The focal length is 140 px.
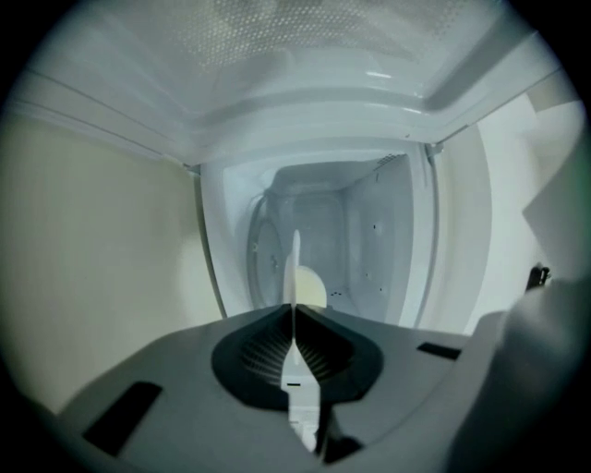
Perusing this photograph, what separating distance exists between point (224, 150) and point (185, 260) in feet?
0.343

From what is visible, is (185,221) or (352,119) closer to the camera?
(352,119)

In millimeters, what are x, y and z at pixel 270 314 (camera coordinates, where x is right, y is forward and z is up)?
(-17, 84, -52)

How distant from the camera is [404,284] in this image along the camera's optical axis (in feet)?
0.403

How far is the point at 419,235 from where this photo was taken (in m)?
0.110

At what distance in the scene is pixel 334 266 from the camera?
37.3cm

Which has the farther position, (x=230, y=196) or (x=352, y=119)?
(x=230, y=196)

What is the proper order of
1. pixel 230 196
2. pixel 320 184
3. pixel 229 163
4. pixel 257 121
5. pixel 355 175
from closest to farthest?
pixel 257 121 < pixel 229 163 < pixel 230 196 < pixel 355 175 < pixel 320 184

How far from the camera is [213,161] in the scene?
10.4cm

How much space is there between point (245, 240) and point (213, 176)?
7.6 cm

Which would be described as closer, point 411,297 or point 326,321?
point 326,321

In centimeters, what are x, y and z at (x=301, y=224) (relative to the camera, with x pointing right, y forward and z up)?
(1.6, 35.3, 3.1)

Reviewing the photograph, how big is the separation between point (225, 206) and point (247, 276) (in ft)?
0.263

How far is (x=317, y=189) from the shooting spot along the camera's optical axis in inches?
12.76

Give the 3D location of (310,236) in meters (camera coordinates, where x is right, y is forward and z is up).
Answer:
(0.040, 0.358, 0.001)

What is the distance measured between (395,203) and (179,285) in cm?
23.4

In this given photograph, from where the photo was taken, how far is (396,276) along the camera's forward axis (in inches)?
5.51

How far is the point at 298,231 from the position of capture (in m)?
0.356

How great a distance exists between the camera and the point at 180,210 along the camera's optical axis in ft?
0.355

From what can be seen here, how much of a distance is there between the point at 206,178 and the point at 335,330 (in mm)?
154

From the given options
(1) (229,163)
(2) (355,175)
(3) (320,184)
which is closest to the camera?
(1) (229,163)

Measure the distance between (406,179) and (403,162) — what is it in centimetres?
1.8

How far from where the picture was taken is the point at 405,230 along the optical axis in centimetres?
12.2
